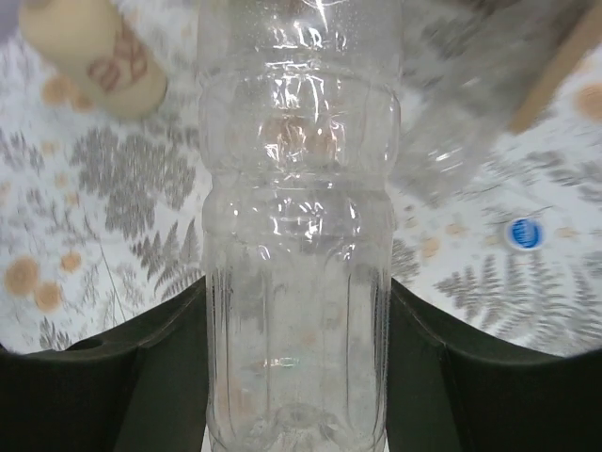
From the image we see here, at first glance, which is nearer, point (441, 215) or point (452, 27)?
point (441, 215)

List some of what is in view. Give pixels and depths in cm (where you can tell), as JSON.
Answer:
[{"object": "colourless clear bottle", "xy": [299, 236]}, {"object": "loose blue cap", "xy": [524, 233], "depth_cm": 30.7}]

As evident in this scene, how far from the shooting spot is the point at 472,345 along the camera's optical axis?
7.4 centimetres

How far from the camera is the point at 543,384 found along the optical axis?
0.045 meters

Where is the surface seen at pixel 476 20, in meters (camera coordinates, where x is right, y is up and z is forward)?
(0.177, 0.212, 0.370)

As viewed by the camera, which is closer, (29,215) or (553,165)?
(553,165)

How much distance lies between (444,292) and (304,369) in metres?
0.220

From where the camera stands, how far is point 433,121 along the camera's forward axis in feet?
1.141

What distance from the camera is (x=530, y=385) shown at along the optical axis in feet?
0.153

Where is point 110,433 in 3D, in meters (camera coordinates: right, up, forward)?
(-0.032, -0.034, 0.062)

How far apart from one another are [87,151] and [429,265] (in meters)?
0.370

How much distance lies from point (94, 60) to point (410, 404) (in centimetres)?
35.8

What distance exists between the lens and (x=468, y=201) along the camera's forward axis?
32.3 cm

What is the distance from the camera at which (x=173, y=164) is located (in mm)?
377

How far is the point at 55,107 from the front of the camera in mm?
422

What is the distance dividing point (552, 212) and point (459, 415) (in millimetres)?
314

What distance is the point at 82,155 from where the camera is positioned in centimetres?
39.8
